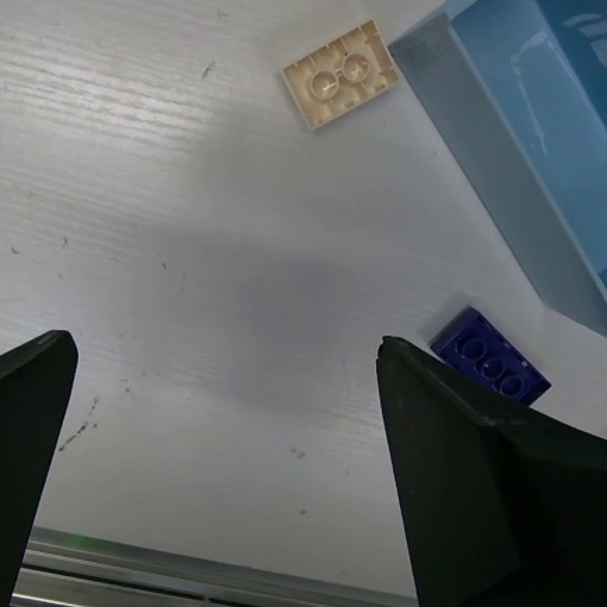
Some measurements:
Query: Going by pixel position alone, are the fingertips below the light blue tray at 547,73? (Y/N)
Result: Y.
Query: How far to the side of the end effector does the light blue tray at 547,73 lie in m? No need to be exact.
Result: I'd say 0.15m to the right.
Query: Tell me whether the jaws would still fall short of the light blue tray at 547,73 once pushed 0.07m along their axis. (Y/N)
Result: Y
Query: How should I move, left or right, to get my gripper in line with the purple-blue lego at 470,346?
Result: Going by the photo, right.
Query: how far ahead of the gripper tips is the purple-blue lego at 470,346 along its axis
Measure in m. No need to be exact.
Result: 0.08m forward.
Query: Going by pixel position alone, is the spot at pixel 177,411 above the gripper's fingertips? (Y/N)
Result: N.
